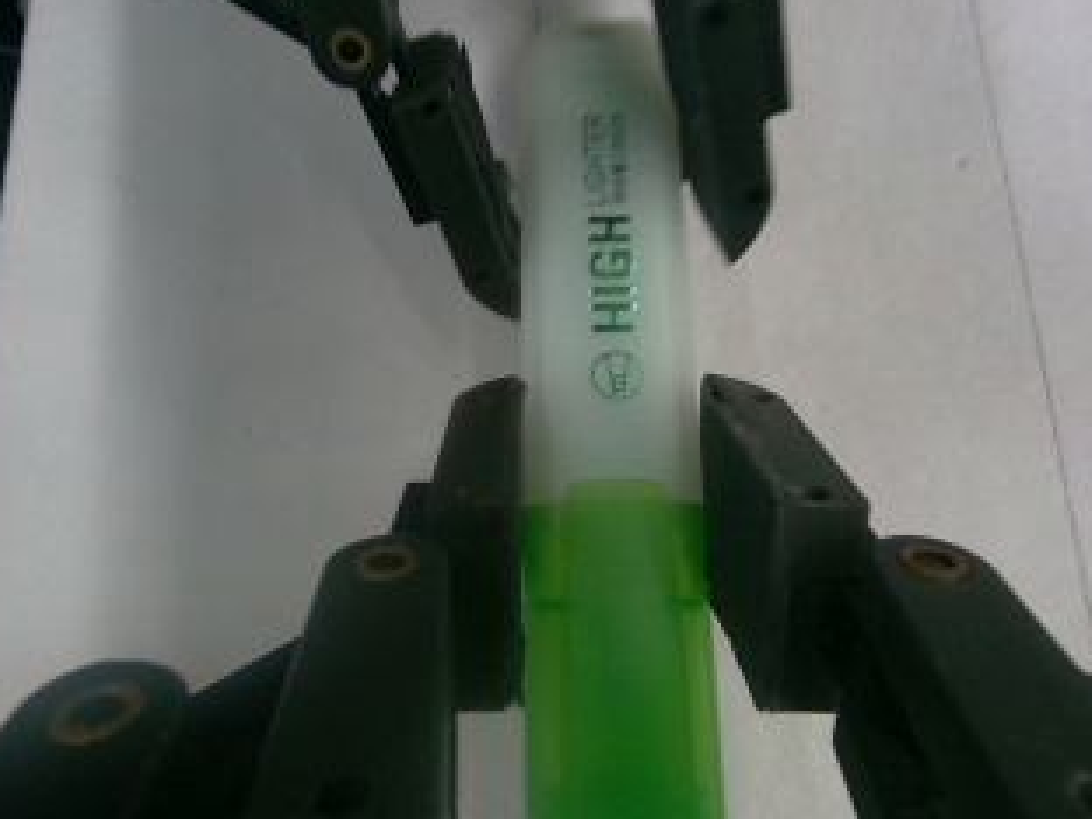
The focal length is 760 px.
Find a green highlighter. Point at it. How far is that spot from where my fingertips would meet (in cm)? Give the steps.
Where the fingertips would meet: at (604, 442), depth ≈ 11.2 cm
Green highlighter: at (614, 505), depth ≈ 7.8 cm
Ahead = object depth - fingertip depth = 7.8 - 11.2 = -3.4 cm
Right of the fingertips ≈ -0.2 cm
Down from the fingertips ≈ 0.5 cm
Straight-line distance = √(ahead² + right² + down²) = √((-3.4)² + (-0.2)² + 0.5²) = 3.4 cm
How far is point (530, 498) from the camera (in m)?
0.082
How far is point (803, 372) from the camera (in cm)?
14.1
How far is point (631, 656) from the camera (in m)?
0.075
